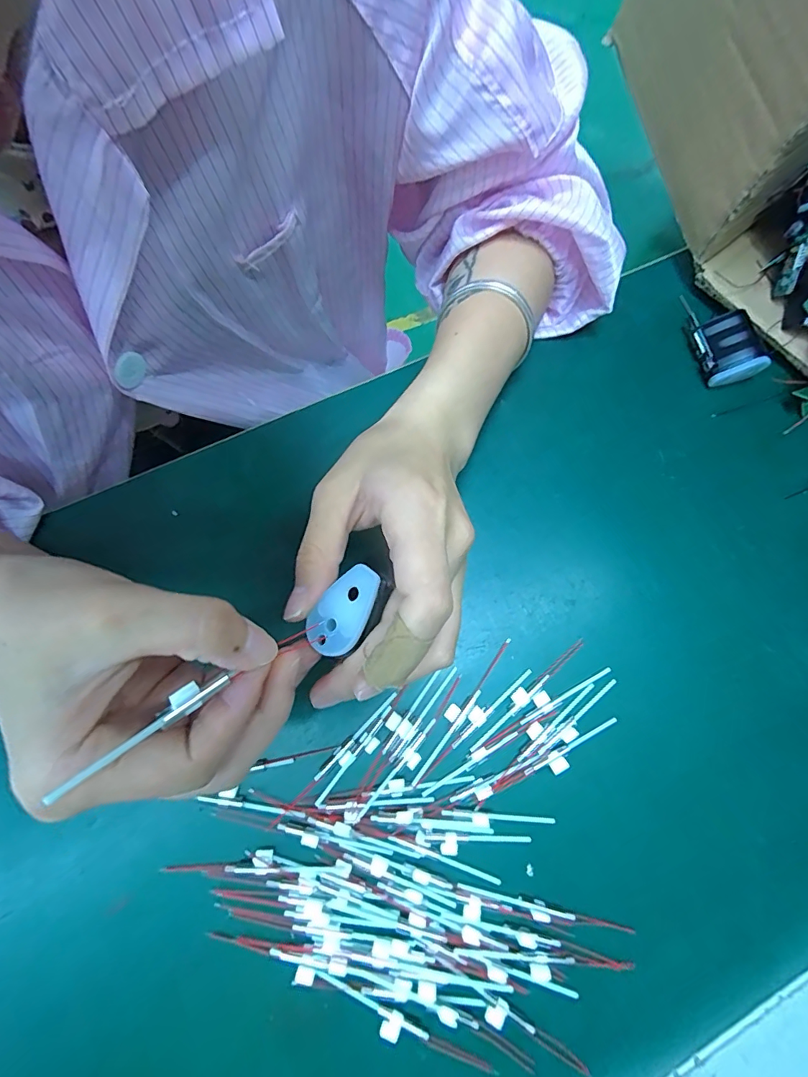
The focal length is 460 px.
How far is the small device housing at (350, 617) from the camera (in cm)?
17.2
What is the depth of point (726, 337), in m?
0.304
